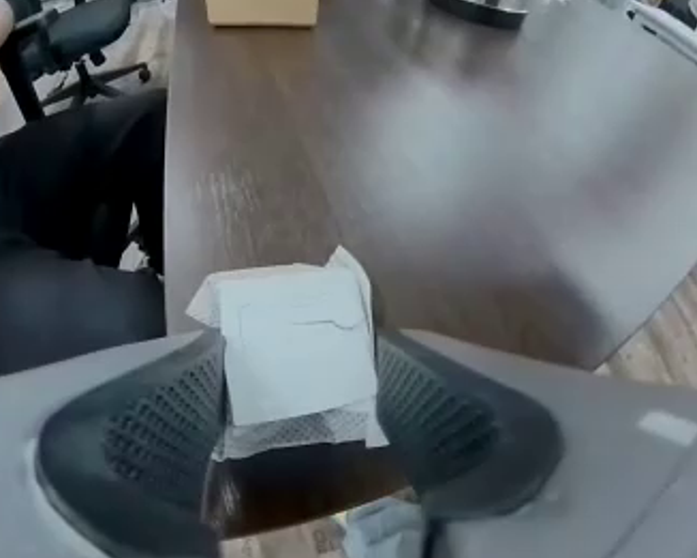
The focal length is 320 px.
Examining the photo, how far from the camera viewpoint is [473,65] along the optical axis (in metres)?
0.26

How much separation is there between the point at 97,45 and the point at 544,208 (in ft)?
4.62

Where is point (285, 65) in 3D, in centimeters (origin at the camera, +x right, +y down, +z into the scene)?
(-5.0, -17.4, 22.2)

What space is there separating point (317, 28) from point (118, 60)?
1.93 metres

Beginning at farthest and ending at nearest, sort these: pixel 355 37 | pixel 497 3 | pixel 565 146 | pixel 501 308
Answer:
1. pixel 497 3
2. pixel 355 37
3. pixel 565 146
4. pixel 501 308

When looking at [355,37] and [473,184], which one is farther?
[355,37]

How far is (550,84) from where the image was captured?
0.887 feet

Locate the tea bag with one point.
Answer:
(298, 334)

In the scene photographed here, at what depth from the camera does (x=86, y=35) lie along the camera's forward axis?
694mm

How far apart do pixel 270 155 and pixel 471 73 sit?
21.6 centimetres

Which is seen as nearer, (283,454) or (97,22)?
(283,454)

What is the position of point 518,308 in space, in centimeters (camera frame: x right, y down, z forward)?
(8.1, 1.7, 15.4)

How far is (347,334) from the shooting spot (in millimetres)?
111

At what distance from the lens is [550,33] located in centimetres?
36.3

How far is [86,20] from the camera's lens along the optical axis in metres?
0.71

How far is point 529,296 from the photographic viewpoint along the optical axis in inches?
6.21

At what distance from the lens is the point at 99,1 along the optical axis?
802mm

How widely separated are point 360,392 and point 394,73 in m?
0.24
